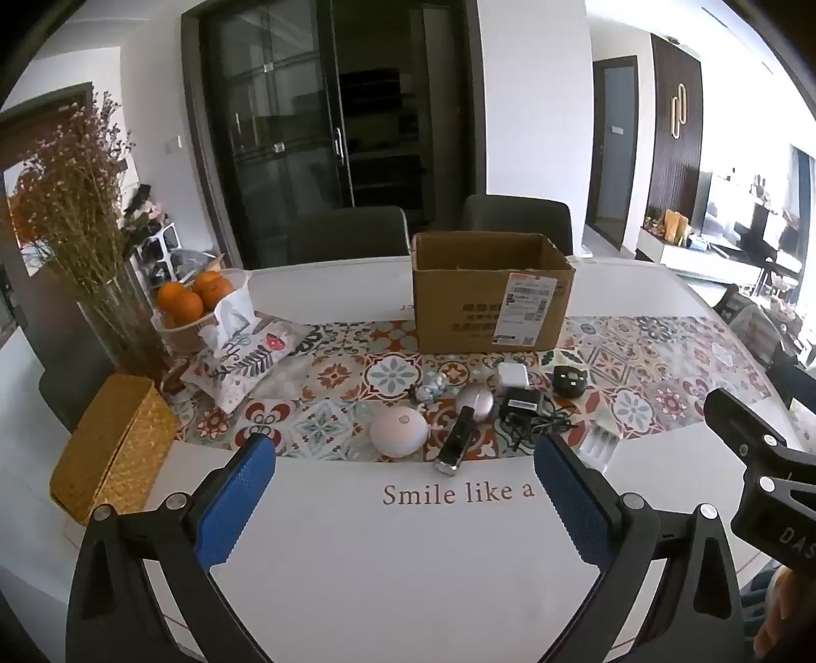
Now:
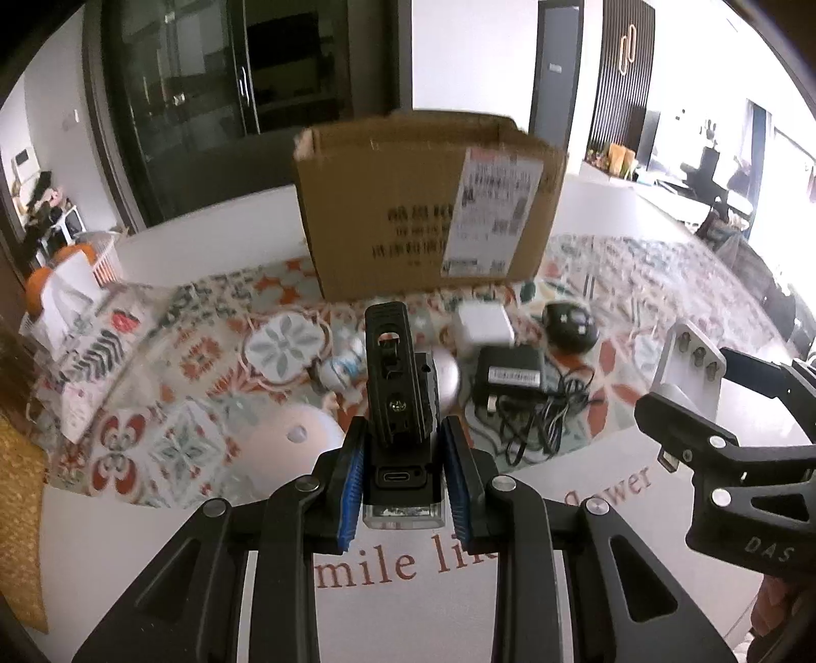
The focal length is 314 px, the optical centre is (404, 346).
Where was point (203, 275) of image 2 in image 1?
[329, 321]
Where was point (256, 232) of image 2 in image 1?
[366, 294]
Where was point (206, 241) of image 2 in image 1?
[326, 294]
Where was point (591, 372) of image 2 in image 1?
[576, 410]
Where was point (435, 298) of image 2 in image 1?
[487, 358]
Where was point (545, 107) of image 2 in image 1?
[610, 171]
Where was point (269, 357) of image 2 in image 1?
[382, 381]
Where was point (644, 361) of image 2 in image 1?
[621, 408]
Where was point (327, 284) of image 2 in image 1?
[423, 342]
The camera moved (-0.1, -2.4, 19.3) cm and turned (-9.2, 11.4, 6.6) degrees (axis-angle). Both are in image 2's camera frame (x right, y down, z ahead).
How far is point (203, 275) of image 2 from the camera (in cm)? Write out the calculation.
In image 1: (329, 321)
Lens distortion: too large to triangulate
Depth by eye ≈ 35.9 cm
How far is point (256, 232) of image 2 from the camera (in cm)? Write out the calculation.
In image 1: (366, 294)
Lens distortion: too large to triangulate
Depth by eye ≈ 42.6 cm
